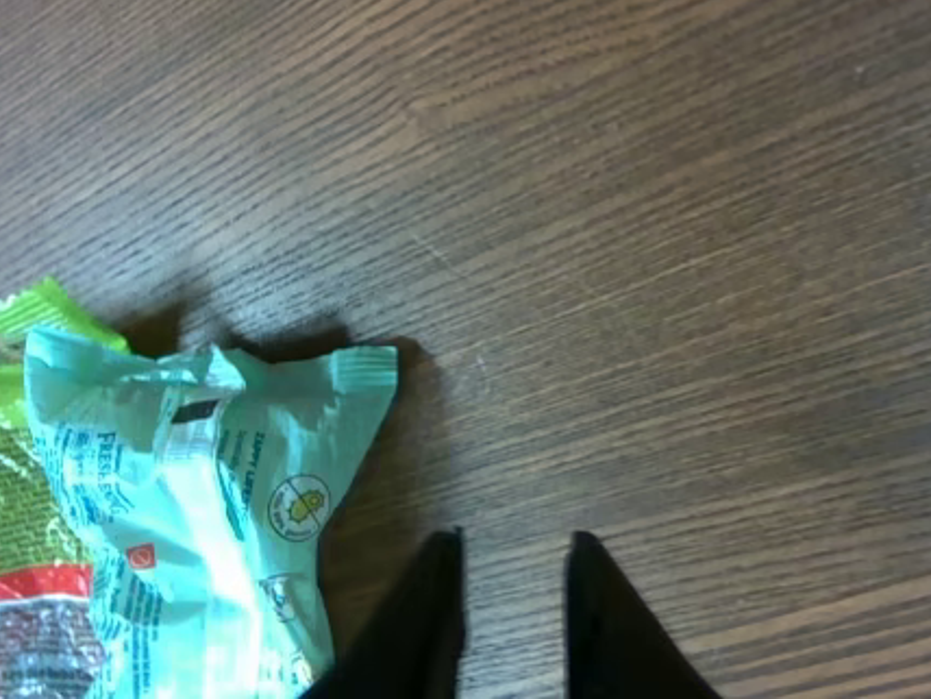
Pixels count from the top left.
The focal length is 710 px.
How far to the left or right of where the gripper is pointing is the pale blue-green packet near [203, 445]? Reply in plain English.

Around 6.5 cm to the left.

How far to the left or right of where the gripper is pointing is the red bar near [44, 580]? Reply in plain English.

Around 11.8 cm to the left.

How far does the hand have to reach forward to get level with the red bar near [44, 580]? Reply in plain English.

Estimated 5.8 cm.

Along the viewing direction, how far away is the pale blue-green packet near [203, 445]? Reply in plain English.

Roughly 14.7 cm.

